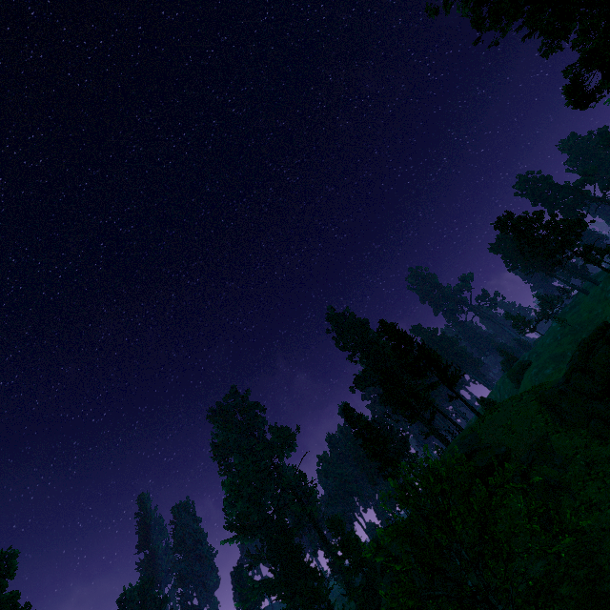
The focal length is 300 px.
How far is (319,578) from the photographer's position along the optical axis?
58938 millimetres

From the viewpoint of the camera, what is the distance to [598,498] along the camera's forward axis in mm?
18859

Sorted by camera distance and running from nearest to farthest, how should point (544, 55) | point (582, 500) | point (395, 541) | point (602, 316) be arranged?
point (582, 500), point (544, 55), point (395, 541), point (602, 316)

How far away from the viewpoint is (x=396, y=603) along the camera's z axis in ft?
44.3

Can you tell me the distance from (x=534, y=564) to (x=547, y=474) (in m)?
5.83

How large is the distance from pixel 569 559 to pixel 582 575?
5.23ft

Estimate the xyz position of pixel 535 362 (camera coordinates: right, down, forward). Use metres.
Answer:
(49.76, 12.47, 65.94)

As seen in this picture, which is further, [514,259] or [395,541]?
[514,259]

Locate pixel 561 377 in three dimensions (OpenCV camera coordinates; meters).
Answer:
(22.27, 6.32, 26.44)

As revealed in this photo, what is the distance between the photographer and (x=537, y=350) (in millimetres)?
70562

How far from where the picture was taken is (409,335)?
1544 inches

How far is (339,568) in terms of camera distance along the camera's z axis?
62.0 metres

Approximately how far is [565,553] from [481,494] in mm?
13854

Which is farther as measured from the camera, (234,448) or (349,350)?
(234,448)

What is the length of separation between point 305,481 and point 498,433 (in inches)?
2041

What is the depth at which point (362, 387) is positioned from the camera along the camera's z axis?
7056 cm

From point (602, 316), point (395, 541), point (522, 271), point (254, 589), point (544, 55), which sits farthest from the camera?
point (522, 271)

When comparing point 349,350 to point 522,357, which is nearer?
point 349,350

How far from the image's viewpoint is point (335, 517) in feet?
193

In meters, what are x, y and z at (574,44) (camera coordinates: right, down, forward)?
(18.99, -18.39, 21.52)

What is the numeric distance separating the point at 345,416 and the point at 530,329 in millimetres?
60129

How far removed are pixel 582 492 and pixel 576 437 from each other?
3.89m

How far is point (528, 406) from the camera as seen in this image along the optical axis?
1051 inches
